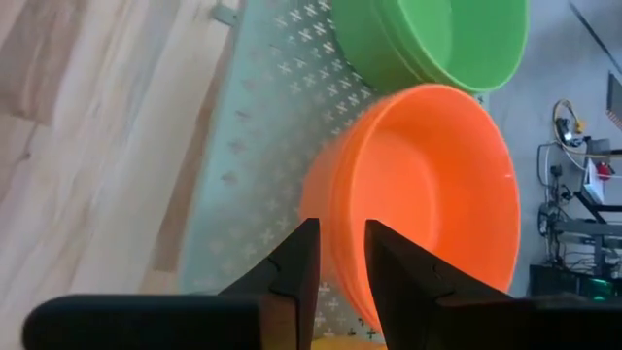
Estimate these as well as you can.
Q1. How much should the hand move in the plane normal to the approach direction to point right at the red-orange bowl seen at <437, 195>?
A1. 6.8 centimetres right, then 2.5 centimetres down

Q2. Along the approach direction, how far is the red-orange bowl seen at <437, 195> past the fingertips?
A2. About 8.9 centimetres

